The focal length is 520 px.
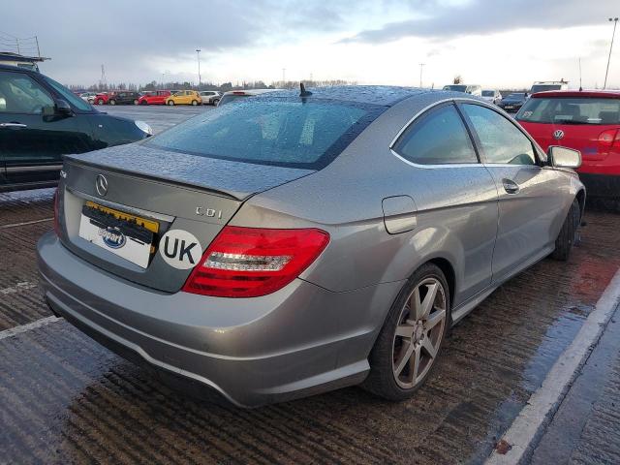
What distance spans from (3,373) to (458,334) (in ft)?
8.71

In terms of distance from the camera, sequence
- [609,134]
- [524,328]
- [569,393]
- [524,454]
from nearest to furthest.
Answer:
1. [524,454]
2. [569,393]
3. [524,328]
4. [609,134]

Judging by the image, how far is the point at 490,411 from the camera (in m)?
2.54

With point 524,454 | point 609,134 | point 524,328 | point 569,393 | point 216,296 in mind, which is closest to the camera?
point 216,296

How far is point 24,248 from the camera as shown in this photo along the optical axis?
15.7ft

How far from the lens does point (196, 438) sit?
7.54 ft

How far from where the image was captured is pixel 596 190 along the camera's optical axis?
6391 millimetres

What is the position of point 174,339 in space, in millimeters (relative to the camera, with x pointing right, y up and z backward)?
(-497, -394, -1914)

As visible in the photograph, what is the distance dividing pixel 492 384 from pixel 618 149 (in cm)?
473

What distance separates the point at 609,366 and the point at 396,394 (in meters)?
1.37

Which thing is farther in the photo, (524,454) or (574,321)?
(574,321)

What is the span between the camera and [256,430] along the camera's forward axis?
2.37 metres

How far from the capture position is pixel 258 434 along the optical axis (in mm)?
2340

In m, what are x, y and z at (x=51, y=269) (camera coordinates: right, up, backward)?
(-1.22, -0.18, -2.46)

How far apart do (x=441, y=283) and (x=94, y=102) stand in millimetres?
58830

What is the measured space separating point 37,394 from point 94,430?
1.51ft

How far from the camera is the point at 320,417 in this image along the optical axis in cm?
247

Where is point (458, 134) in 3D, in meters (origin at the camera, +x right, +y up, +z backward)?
(0.87, 0.58, -3.06)

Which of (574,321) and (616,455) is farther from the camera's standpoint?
(574,321)

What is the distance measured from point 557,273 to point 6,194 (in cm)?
715

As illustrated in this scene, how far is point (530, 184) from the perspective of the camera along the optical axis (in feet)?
11.8

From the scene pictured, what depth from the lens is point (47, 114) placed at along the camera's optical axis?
6152mm

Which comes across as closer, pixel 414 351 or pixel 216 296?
pixel 216 296
